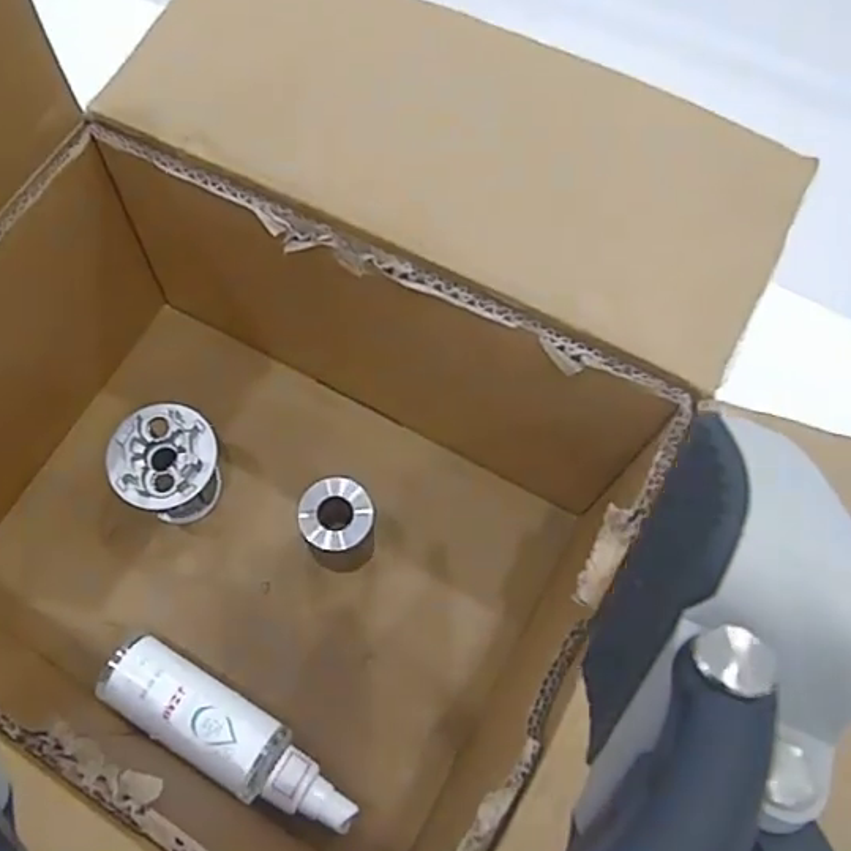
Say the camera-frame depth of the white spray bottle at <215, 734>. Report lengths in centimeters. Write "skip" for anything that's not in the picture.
It's about 35.2 cm away.

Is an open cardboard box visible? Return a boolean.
True

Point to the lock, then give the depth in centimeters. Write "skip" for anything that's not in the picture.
skip

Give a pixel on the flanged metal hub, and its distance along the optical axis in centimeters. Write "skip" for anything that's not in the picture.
<160, 461>, 39.7 cm

